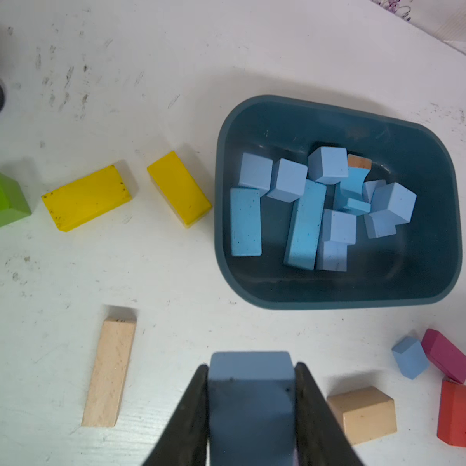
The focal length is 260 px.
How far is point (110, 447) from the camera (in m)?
0.22
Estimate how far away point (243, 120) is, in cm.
22.7
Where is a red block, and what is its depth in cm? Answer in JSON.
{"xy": [455, 405], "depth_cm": 29.8}
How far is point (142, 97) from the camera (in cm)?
25.4
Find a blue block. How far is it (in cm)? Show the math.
Position in the image: (300, 256)
Opposite edges: (298, 267), (313, 181)
Size in the image = sqrt((313 - 298)**2 + (267 - 181)**2) = 87 px
True size ~ 8.6 cm
Distance = focal length * true size / size in the image = 260 * 8.6 / 87 = 25.7 cm
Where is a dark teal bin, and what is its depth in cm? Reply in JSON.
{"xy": [403, 269], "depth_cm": 30.7}
